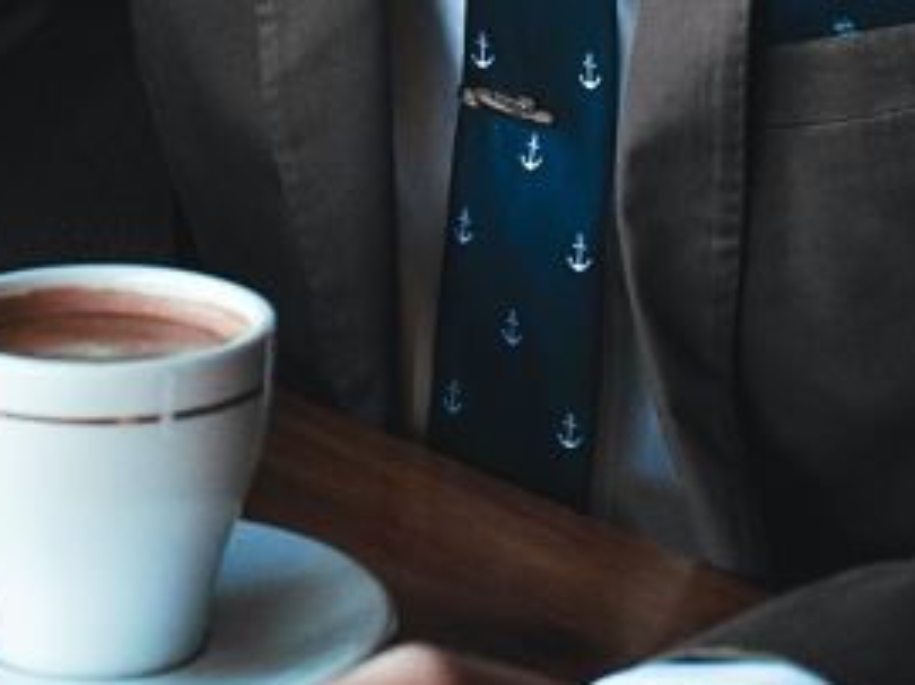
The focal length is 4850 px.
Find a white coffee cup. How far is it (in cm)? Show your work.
Location: (83, 452)
Opposite edges: (72, 266), (93, 676)
Apparent size = sqrt((93 - 72)**2 + (676 - 266)**2) = 411 px
Physical size ~ 9.7 cm
Depth = focal length * physical size / apparent size = 4850 * 9.7 / 411 = 114.5 cm
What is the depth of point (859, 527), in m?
1.476
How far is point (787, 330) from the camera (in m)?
1.417
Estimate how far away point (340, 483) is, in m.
1.326
